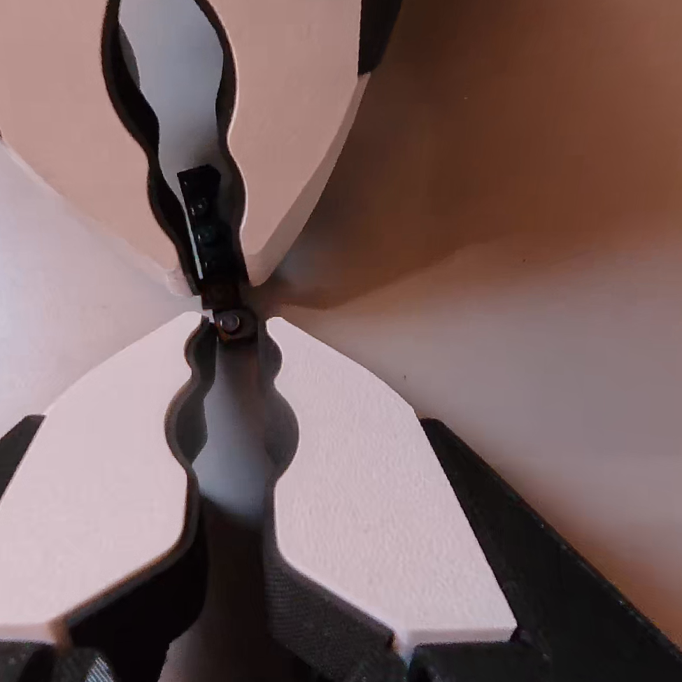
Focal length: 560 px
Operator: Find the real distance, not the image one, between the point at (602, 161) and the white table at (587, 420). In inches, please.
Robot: 2.7
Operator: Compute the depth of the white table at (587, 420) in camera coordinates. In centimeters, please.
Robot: 14.9
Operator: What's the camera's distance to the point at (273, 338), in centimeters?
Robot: 11.5
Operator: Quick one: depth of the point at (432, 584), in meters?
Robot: 0.070
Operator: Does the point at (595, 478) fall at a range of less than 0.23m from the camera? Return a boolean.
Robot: true
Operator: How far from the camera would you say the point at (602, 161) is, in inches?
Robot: 6.6
